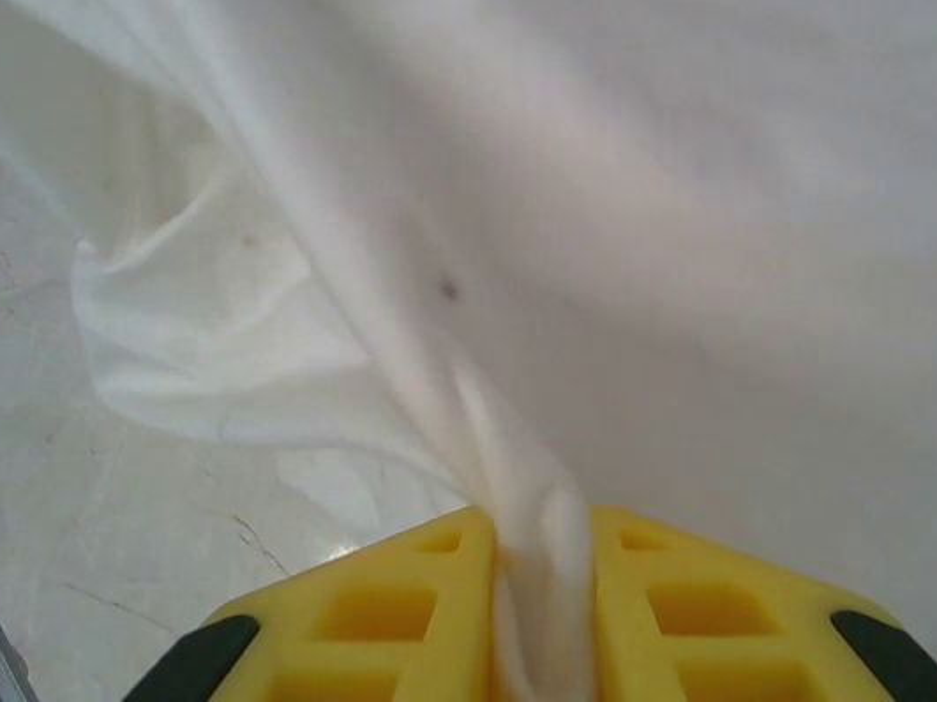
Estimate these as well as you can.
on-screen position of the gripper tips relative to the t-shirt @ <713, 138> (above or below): below
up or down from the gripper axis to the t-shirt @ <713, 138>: up
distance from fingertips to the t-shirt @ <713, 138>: 11.4 cm
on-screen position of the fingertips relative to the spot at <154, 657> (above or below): above
